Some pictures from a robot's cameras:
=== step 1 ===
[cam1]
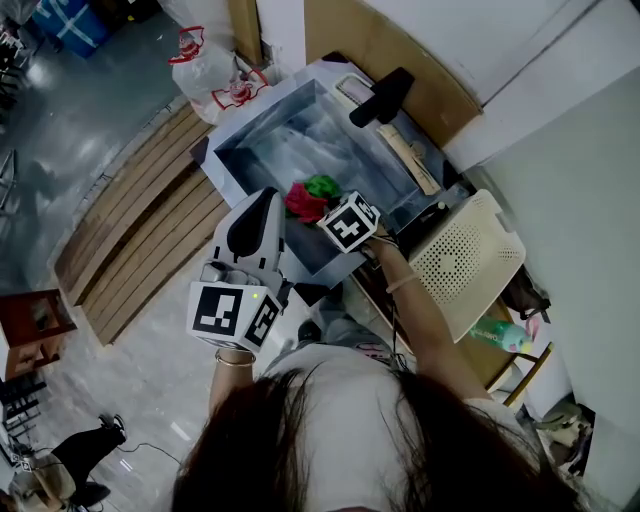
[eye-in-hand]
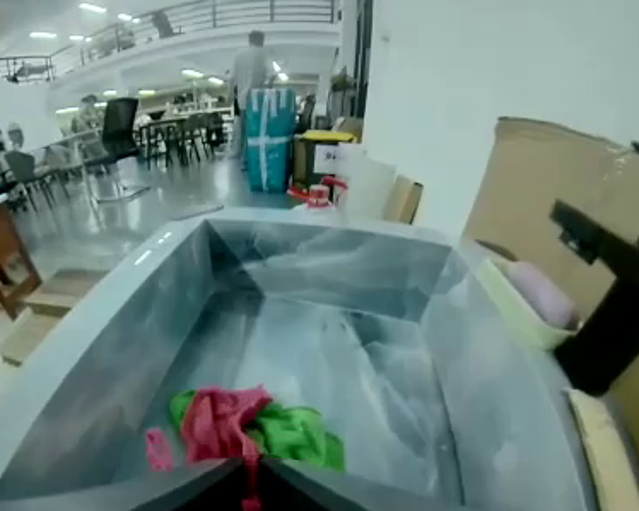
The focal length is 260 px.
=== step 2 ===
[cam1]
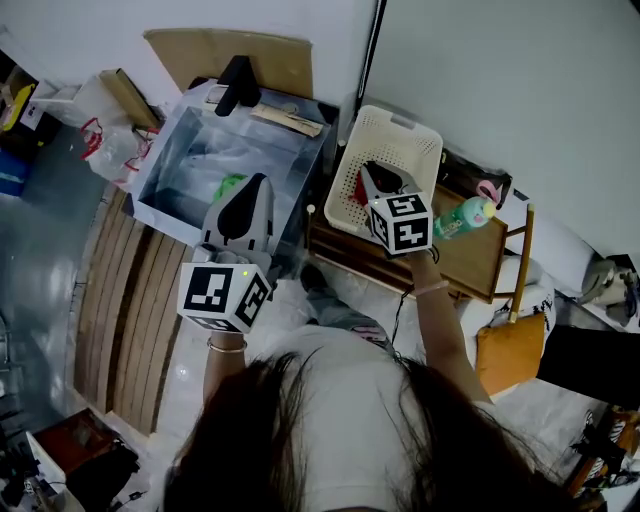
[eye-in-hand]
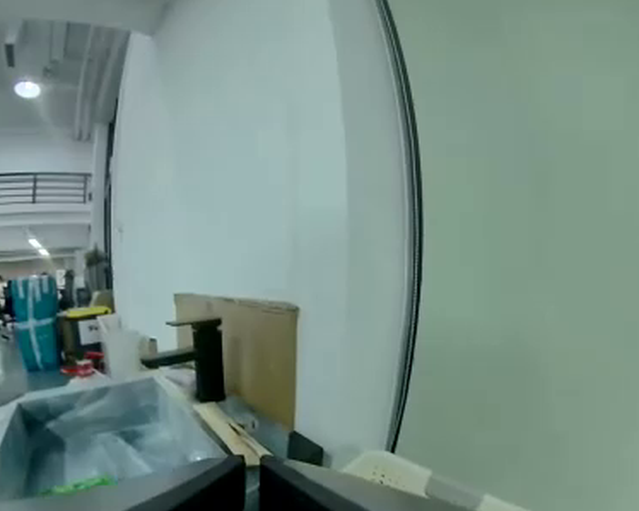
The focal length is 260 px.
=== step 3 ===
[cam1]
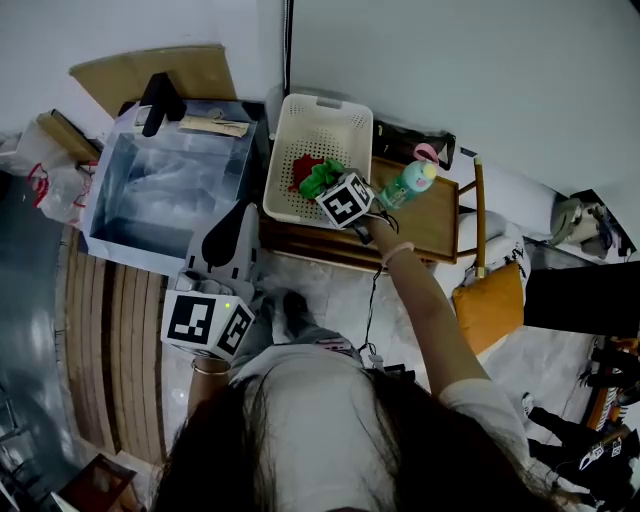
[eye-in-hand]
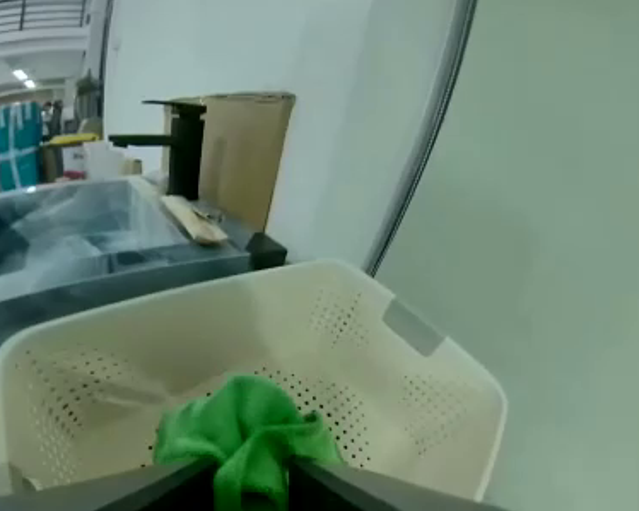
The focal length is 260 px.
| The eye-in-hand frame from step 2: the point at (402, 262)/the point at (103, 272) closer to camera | The point at (402, 262). |
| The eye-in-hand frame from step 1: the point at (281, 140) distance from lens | 2329 mm. |
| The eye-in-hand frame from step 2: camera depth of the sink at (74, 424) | 329 mm. |
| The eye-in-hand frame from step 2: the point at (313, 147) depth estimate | 424 mm. |
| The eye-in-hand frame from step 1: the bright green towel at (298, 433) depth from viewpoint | 182 mm. |
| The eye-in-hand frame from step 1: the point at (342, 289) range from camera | 393 mm. |
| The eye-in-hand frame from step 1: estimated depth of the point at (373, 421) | 245 mm. |
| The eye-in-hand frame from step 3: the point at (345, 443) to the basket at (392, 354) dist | 117 mm. |
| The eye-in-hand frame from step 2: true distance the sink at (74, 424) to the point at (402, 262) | 819 mm. |
